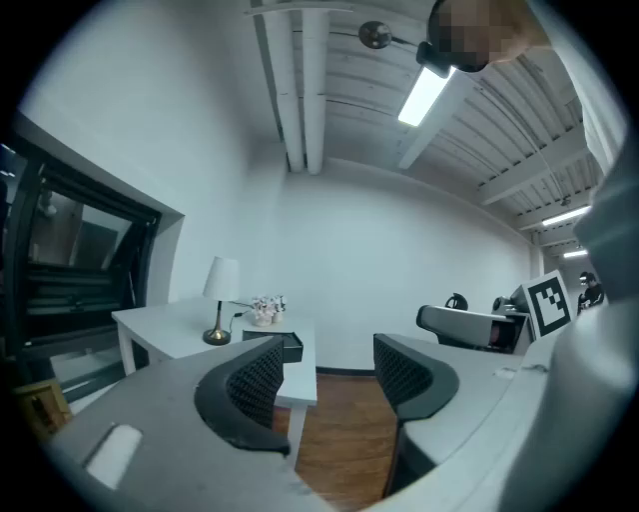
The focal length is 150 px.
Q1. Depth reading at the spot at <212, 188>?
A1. 3.2 feet

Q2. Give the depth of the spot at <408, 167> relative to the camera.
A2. 5.3 feet

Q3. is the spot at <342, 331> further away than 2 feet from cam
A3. yes

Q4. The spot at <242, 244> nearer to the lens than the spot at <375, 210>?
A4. yes

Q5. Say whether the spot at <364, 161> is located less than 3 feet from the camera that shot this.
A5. no

